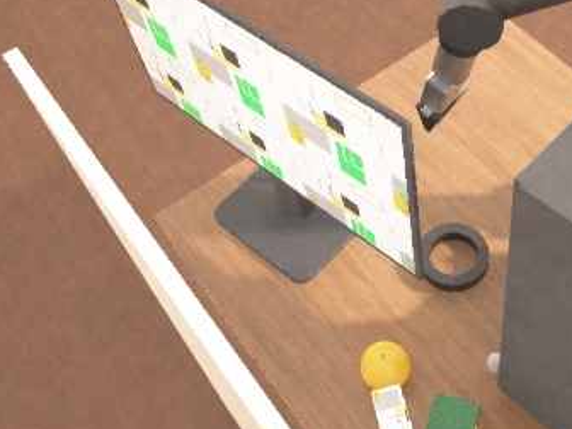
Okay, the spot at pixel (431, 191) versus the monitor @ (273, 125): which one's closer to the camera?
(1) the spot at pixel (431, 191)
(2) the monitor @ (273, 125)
2
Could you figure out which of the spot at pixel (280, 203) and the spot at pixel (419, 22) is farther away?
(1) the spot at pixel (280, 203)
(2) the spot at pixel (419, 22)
2
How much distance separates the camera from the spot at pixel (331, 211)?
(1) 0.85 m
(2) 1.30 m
2
